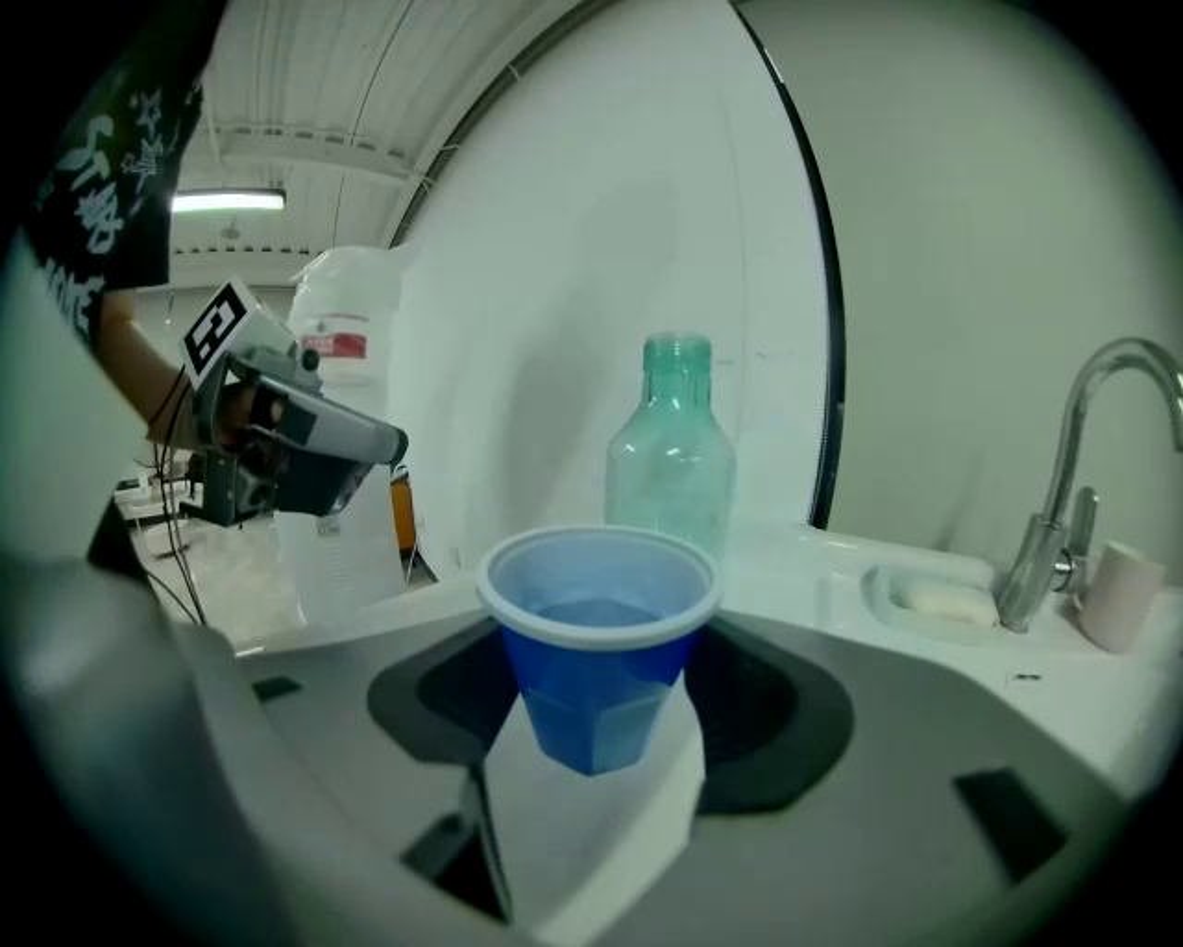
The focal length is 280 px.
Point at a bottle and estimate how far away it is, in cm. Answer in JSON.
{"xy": [668, 470], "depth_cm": 24.2}
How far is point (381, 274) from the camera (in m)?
0.491
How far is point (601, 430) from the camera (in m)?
0.470
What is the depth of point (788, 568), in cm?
27.0
